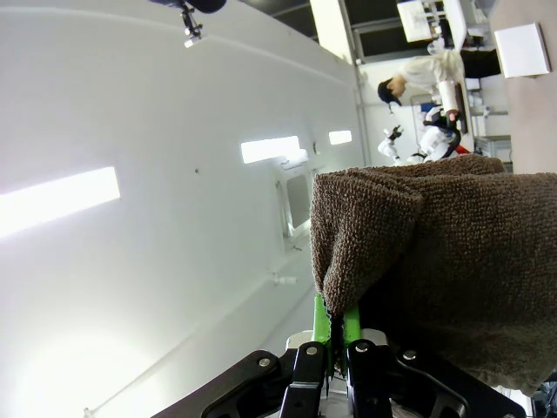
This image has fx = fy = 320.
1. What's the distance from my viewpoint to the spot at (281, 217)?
3.00 m
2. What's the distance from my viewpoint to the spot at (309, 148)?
3.53 m
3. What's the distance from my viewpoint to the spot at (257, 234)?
2.66 m
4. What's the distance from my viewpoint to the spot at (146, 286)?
1.71 m
